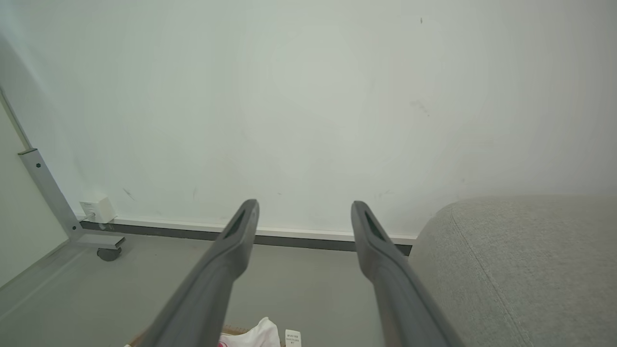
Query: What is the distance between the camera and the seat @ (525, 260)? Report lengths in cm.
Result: 23.4 cm
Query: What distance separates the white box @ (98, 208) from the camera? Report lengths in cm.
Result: 78.7 cm
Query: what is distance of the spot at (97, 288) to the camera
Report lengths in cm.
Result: 65.4 cm
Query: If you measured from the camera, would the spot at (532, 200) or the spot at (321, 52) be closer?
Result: the spot at (532, 200)
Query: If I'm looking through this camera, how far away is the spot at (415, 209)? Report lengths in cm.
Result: 62.5 cm
